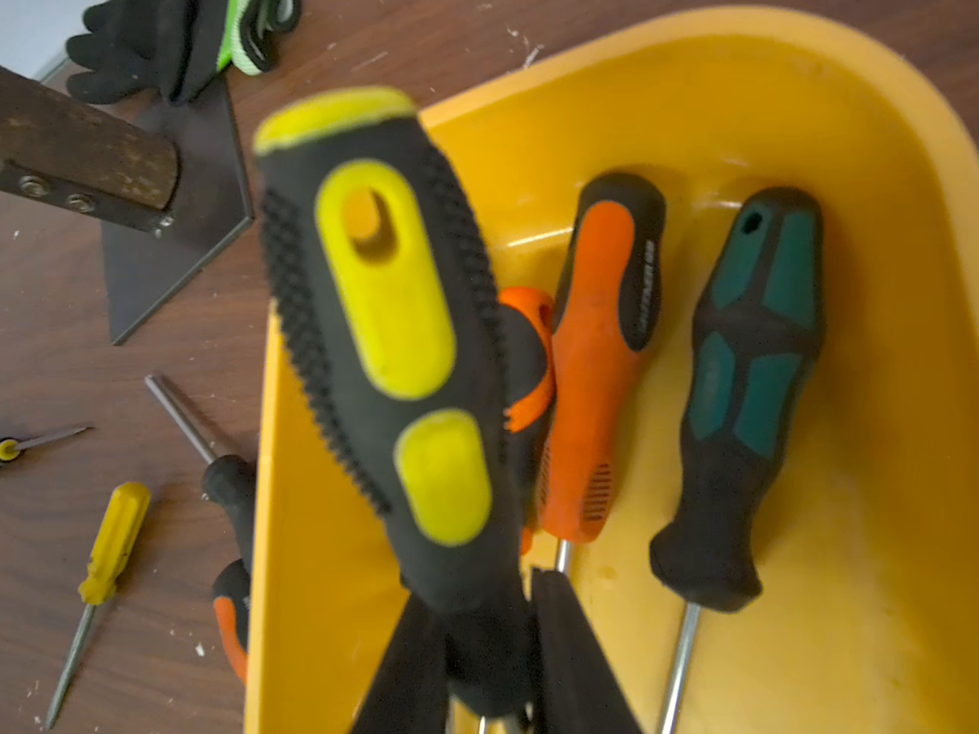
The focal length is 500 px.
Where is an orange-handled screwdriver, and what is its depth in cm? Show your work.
Pixel: (607, 300)
Endpoints: (553, 361), (637, 381)
Size in the image = sqrt((637 - 553)**2 + (381 - 361)**2) = 86 px
True size ~ 2.4 cm
Distance = focal length * true size / size in the image = 500 * 2.4 / 86 = 14.0 cm
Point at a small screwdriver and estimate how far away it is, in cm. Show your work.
Pixel: (760, 327)
Endpoints: (663, 710), (793, 188)
Size in the image = sqrt((793 - 663)**2 + (710 - 188)**2) = 538 px
True size ~ 13.6 cm
Distance = focal length * true size / size in the image = 500 * 13.6 / 538 = 12.6 cm
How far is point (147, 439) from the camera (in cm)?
30.2
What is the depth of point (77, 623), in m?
0.306
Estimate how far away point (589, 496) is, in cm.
14.0
